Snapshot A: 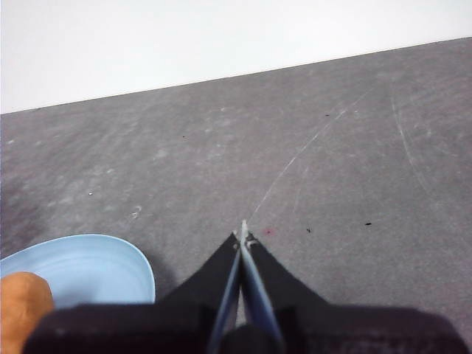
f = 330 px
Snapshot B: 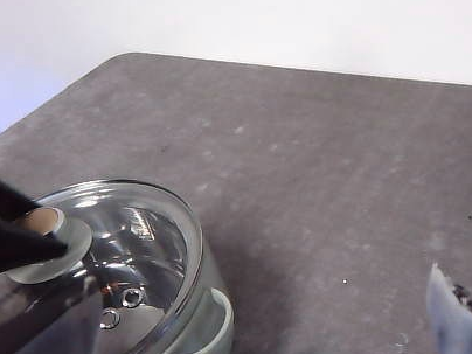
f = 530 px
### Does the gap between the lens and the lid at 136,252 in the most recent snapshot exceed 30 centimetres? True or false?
true

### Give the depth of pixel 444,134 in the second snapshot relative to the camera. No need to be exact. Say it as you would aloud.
seventy centimetres

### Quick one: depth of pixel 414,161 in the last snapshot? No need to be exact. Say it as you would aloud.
sixty-seven centimetres

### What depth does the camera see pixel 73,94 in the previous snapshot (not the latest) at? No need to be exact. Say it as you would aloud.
seventy-nine centimetres

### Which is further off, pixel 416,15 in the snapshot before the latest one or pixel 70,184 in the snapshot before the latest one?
pixel 416,15 in the snapshot before the latest one

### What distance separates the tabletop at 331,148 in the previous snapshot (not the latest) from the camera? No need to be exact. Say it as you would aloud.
forty-one centimetres

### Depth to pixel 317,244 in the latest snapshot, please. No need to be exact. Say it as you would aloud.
fifty-nine centimetres

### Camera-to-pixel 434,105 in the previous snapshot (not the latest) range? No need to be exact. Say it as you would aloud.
forty-six centimetres

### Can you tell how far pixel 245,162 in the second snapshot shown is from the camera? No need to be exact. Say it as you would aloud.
seventy-four centimetres

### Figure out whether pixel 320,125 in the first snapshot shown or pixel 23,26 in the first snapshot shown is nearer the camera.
pixel 320,125 in the first snapshot shown

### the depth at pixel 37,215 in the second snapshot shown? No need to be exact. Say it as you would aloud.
forty-one centimetres

